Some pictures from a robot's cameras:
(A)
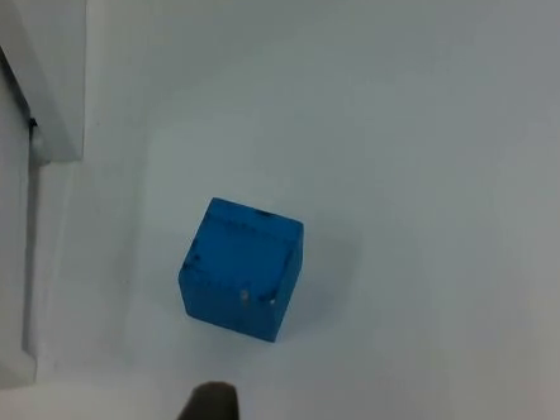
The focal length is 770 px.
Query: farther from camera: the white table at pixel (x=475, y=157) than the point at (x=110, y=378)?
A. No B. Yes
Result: B. Yes
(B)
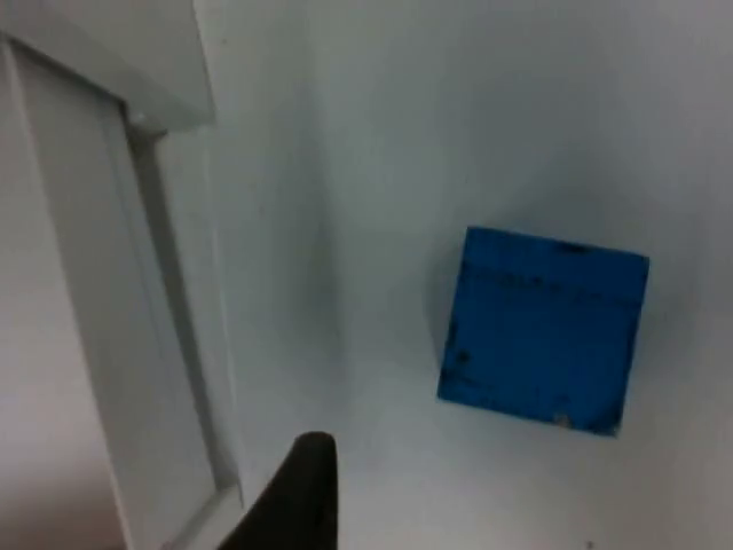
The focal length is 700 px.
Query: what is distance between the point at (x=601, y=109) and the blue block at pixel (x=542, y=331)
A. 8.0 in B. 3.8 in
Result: B. 3.8 in
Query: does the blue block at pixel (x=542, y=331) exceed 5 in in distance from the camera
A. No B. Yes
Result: B. Yes
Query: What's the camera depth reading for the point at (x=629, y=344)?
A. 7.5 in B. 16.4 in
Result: A. 7.5 in
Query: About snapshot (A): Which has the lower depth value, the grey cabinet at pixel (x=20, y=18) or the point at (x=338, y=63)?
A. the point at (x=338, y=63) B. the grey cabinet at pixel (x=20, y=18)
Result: B. the grey cabinet at pixel (x=20, y=18)
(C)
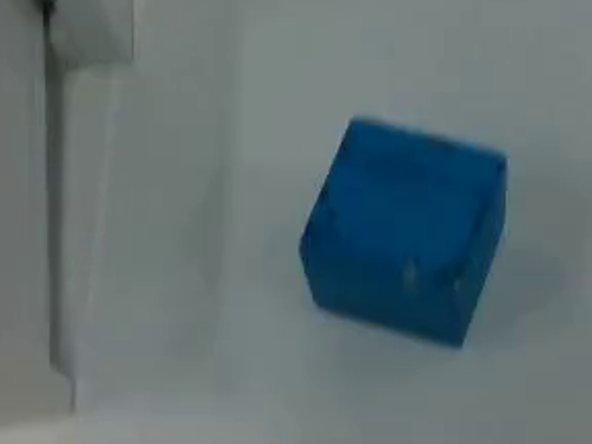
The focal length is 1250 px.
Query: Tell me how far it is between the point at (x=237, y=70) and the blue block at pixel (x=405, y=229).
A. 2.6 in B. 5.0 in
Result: B. 5.0 in
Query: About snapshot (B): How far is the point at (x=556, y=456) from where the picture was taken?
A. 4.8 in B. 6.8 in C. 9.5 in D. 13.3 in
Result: C. 9.5 in
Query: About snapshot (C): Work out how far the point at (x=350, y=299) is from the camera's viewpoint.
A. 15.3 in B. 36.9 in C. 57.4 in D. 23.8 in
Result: A. 15.3 in
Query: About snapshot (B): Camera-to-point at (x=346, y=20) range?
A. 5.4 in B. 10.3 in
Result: B. 10.3 in
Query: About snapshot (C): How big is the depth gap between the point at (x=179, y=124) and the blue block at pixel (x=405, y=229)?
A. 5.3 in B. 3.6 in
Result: B. 3.6 in
